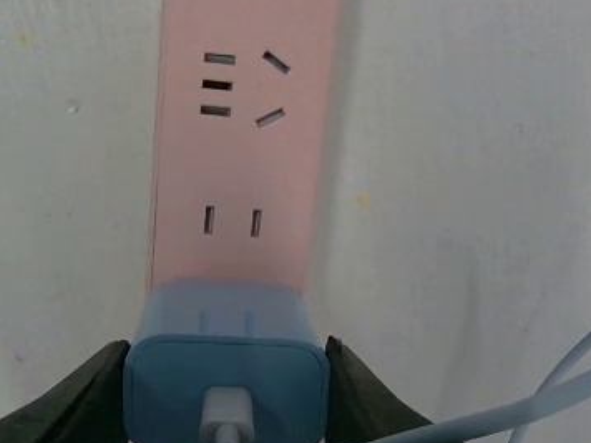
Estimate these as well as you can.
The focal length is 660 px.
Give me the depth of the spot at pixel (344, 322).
0.219 m from the camera.
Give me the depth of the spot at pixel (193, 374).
0.128 m from the camera.
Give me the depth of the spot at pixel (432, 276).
0.221 m from the camera.
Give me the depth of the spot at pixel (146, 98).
0.189 m from the camera.
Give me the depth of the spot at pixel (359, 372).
0.121 m from the camera.
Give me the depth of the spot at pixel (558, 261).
0.228 m from the camera.
